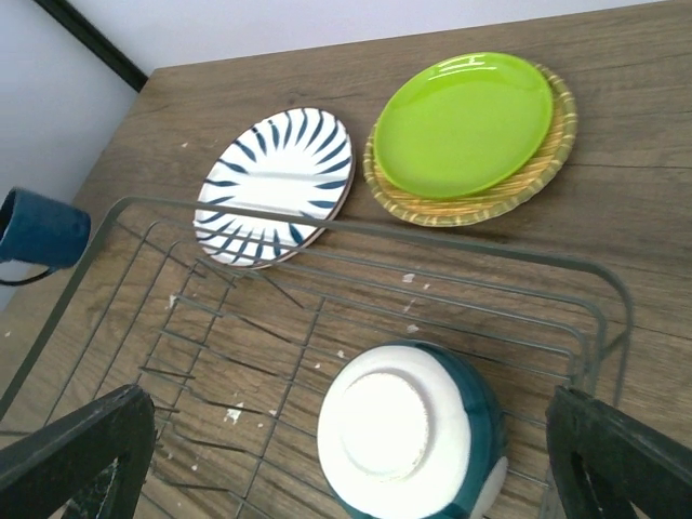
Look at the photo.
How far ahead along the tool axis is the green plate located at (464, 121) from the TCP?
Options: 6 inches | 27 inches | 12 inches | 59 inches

12 inches

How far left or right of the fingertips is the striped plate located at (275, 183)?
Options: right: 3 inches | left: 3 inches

left: 3 inches

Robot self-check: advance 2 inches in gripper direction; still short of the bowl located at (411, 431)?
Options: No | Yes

Yes

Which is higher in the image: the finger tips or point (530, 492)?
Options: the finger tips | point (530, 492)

the finger tips

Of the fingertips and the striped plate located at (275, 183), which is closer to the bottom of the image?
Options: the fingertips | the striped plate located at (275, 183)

the fingertips

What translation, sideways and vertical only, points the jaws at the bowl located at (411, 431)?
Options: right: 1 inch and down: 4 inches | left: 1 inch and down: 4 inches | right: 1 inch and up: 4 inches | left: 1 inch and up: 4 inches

right: 1 inch and down: 4 inches

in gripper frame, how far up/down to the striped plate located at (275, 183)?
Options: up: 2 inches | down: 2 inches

down: 2 inches

